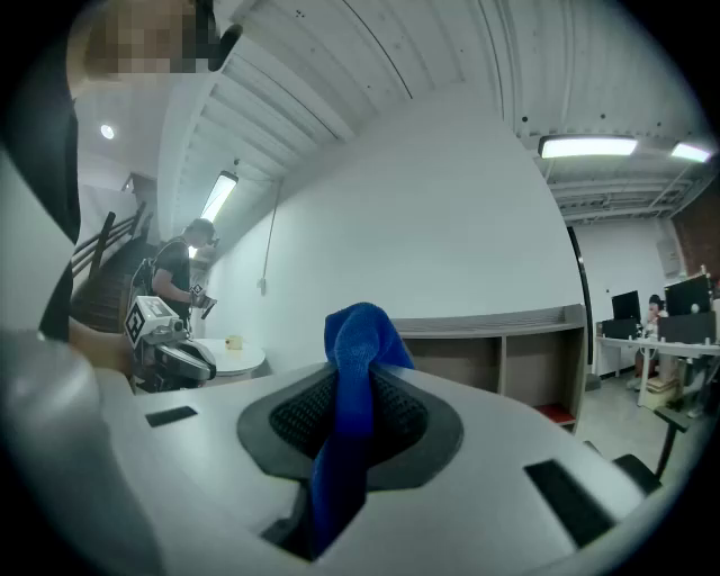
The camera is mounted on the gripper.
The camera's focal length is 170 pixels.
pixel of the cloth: (351, 394)
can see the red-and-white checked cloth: No.
